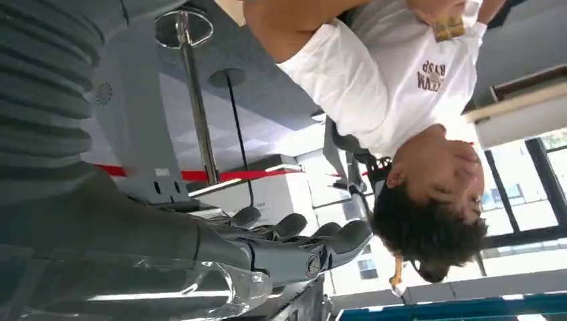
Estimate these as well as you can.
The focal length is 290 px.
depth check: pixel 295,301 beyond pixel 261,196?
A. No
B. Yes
A. No
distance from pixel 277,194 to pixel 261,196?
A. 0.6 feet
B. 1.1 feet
B. 1.1 feet
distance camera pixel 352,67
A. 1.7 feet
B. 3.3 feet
A. 1.7 feet
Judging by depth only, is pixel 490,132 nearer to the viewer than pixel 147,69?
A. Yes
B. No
B. No
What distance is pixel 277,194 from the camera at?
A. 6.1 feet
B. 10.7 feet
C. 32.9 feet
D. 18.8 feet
D. 18.8 feet
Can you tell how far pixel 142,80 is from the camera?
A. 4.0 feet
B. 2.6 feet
A. 4.0 feet
